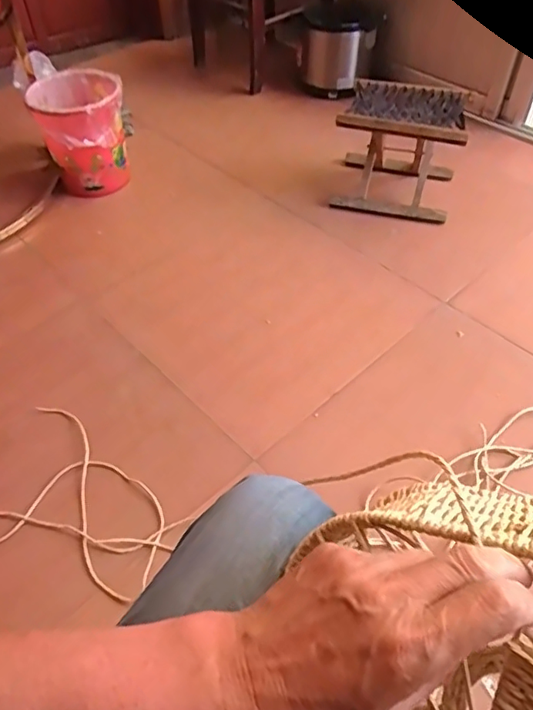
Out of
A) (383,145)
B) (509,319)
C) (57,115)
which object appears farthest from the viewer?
(383,145)

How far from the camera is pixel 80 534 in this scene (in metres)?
0.900

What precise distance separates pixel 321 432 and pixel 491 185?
3.033 ft

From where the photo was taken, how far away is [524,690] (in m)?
0.292

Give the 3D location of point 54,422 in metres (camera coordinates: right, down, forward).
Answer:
(-0.408, 0.130, 1.045)

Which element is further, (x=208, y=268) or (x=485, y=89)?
(x=485, y=89)

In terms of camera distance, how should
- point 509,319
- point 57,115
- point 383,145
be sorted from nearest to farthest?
point 509,319
point 57,115
point 383,145

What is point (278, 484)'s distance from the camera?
0.453 m

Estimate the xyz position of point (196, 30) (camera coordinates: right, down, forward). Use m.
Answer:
(-0.251, -1.168, 1.957)

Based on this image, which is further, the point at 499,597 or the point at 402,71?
the point at 402,71

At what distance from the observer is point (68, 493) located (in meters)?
0.951

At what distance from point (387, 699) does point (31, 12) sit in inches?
95.08

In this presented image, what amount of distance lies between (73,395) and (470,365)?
2.652 feet

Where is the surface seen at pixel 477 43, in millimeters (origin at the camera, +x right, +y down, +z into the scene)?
(650, -958, 1671)

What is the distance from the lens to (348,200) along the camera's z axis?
4.793 feet

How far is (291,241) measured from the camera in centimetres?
139.0

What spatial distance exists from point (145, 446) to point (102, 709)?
0.791 metres

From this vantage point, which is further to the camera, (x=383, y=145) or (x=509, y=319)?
(x=383, y=145)

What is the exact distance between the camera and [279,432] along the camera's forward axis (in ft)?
3.464

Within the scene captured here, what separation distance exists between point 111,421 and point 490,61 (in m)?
1.563

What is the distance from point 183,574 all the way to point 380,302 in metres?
0.961

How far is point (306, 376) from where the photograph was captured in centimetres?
113.2

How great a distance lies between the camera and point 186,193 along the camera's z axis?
1504 millimetres
